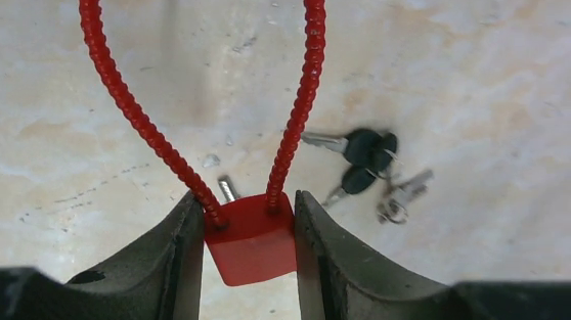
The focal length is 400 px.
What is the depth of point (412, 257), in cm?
32.8
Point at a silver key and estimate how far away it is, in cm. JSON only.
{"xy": [392, 208], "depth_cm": 27.5}
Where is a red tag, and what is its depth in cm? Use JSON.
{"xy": [254, 250], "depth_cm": 14.6}
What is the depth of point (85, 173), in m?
0.193
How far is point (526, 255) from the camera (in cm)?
39.2
